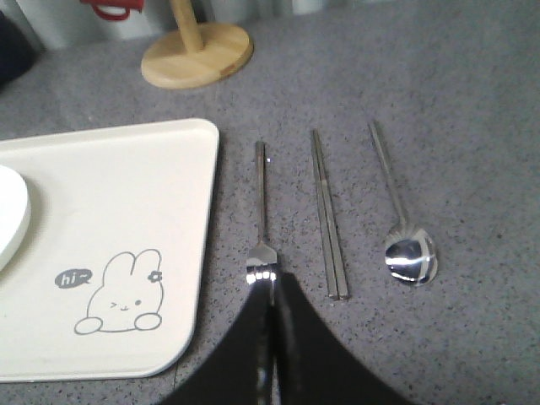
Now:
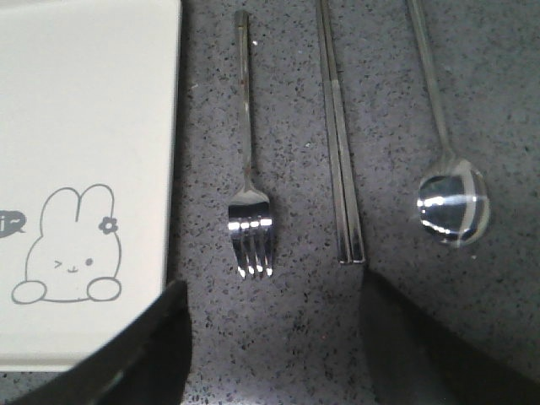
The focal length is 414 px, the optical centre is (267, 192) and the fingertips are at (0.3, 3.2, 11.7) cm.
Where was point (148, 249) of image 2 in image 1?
[184, 292]
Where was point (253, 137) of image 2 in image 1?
[265, 216]
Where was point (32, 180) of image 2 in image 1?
[100, 248]
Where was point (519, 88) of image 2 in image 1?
[453, 184]
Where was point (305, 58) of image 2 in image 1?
[303, 168]
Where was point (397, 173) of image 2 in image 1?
[370, 238]
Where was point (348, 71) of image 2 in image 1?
[333, 175]
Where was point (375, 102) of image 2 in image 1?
[353, 194]
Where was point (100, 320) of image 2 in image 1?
[143, 344]
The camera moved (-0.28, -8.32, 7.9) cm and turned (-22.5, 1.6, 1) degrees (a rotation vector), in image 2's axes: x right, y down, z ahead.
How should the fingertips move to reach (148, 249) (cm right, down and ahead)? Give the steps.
In image 1: (184, 292)
Lens distortion: small
Without the rotation = (184, 292) rotated by (22.5, -1.6, -1) degrees = (174, 129)
Parallax in y = 129 - 249 = -120 px
Pixels from centre = 129 - 192 = -63 px
Depth = (focal length * move down - pixels from centre * move ahead) / parallax = (414 * (-8.32) - (-63) * 7.9) / (-120) = (-3444.48 - (-497.7)) / (-120) = -2946.78 / (-120) = 24.6 cm
Right of the camera = (x - centre x) * depth / focal length = (148 - 267) * 24.6 / 414 = -7.1 cm
Down from the camera = (y - centre y) * depth / focal length = (249 - 192) * 24.6 / 414 = 3.4 cm
Offset = (right, down, depth) - fingertips = (-7.1, 3.4, 24.6) - (0.3, 3.2, 11.7) = (-7.4, 0.2, 12.9) cm
Would the fingertips close on that exact spot? no
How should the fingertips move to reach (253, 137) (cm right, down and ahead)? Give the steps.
In image 1: (265, 216)
Lens distortion: small
Without the rotation = (265, 216) rotated by (22.5, -1.6, -1) degrees = (252, 48)
Parallax in y = 48 - 137 = -89 px
Pixels from centre = 48 - 192 = -144 px
Depth = (focal length * move down - pixels from centre * move ahead) / parallax = (414 * (-8.32) - (-144) * 7.9) / (-89) = (-3444.48 - (-1137.6)) / (-89) = -2306.88 / (-89) = 25.9 cm
Right of the camera = (x - centre x) * depth / focal length = (253 - 267) * 25.9 / 414 = -0.9 cm
Down from the camera = (y - centre y) * depth / focal length = (137 - 192) * 25.9 / 414 = -3.4 cm
Offset = (right, down, depth) - fingertips = (-0.9, -3.4, 25.9) - (0.3, 3.2, 11.7) = (-1.2, -6.6, 14.2) cm
Would the fingertips close on that exact spot? no
